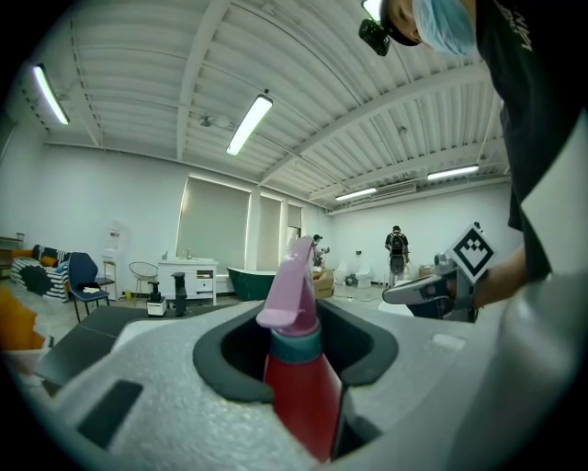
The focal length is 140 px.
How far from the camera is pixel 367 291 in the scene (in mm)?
3405

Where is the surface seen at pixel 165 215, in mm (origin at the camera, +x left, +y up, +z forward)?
(2576, 344, 2179)

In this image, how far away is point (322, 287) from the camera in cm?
295.8

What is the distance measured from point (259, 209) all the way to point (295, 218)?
1371 mm

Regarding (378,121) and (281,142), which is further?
(281,142)

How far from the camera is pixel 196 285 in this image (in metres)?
2.04

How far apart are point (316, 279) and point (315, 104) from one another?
3.13 m

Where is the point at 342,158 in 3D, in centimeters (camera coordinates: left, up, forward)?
(-99.5, 155.3, 261.7)

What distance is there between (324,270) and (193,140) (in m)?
3.85

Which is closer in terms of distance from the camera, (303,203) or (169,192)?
(169,192)

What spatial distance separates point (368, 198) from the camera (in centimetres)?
427.5

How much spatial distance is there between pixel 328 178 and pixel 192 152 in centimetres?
326.6

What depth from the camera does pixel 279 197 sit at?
4092mm

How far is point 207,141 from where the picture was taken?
6.659 ft

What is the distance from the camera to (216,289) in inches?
103.60

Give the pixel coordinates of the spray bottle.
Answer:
(298, 387)

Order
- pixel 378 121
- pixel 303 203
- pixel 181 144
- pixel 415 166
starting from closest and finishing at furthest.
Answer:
pixel 378 121, pixel 181 144, pixel 415 166, pixel 303 203

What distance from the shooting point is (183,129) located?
152.3cm
